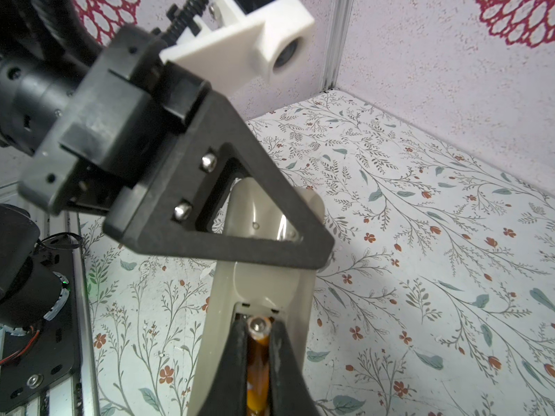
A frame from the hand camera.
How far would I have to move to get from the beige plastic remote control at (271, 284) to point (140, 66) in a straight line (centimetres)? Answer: around 9.2 centimetres
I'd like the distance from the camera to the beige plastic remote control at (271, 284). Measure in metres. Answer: around 0.105 metres
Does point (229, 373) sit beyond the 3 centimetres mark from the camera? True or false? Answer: true
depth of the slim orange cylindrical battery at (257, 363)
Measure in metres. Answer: around 0.087 metres
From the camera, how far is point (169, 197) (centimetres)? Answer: around 8.3 centimetres
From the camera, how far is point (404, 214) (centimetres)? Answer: around 40.3 centimetres
